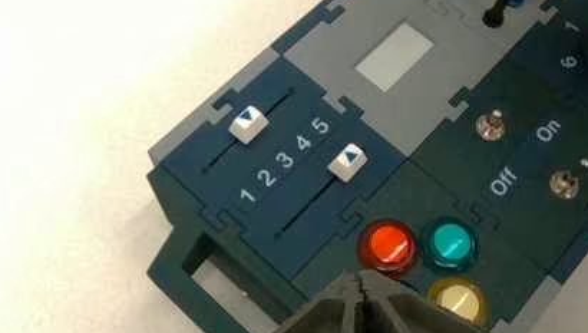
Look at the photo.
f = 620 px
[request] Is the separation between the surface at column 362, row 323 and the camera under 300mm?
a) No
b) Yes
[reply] b)
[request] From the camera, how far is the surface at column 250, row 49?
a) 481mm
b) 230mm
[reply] a)
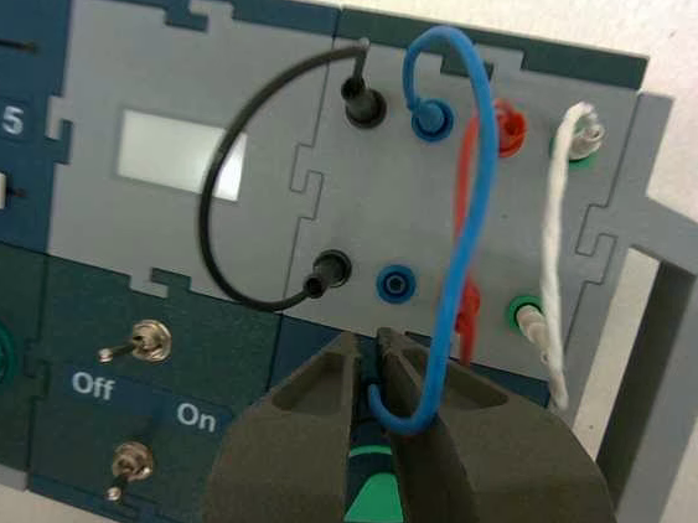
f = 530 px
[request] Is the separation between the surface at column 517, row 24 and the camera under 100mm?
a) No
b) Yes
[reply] a)
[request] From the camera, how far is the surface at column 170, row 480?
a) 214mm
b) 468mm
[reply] a)
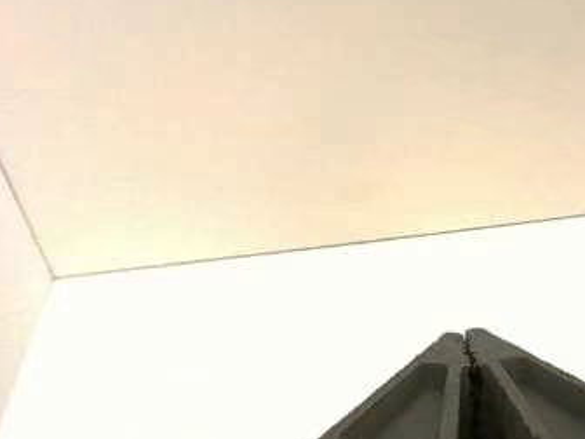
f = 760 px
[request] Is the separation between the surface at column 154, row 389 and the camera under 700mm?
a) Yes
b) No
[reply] a)
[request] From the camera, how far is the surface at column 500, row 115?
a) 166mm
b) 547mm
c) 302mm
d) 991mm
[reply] b)
